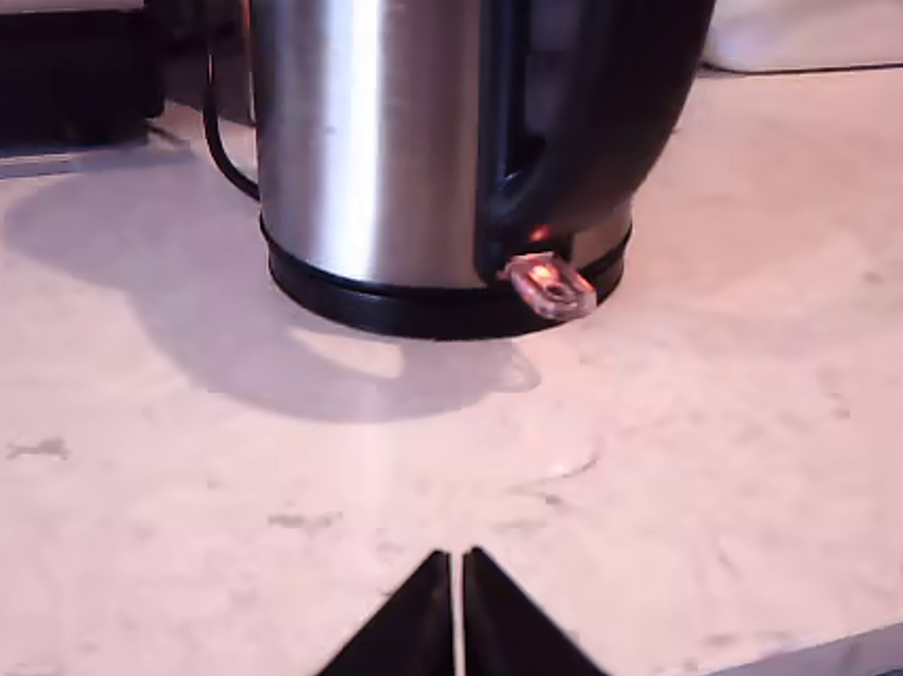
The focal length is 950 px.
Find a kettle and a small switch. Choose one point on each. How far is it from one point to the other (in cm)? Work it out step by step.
Kettle: pixel (366, 62), depth ≈ 29.4 cm
Small switch: pixel (550, 288), depth ≈ 31.6 cm
Offset in the image plane ≈ 9.0 cm
Depth offset = 31.6 - 29.4 = 2.2 cm
Total distance = sqrt(offset in the image plane^2 + depth offset^2) = sqrt(9.0^2 + 2.2^2) = 9.3 cm
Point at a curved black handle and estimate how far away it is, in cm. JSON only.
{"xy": [633, 45], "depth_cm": 22.6}
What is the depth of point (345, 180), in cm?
31.8
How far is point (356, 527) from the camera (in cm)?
25.6
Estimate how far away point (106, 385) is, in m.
0.314
